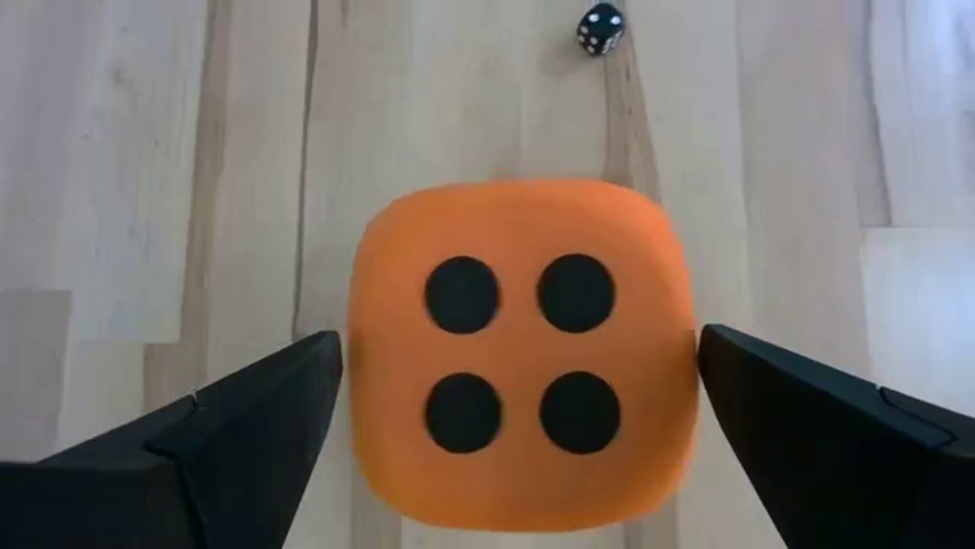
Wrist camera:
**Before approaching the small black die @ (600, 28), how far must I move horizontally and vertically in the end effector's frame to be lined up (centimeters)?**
right 3.4 centimeters; up 7.7 centimeters

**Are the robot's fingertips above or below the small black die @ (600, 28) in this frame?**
below

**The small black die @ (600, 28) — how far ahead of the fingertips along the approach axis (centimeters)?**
roughly 11.5 centimeters

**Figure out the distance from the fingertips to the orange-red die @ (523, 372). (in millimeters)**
roughly 5 millimeters

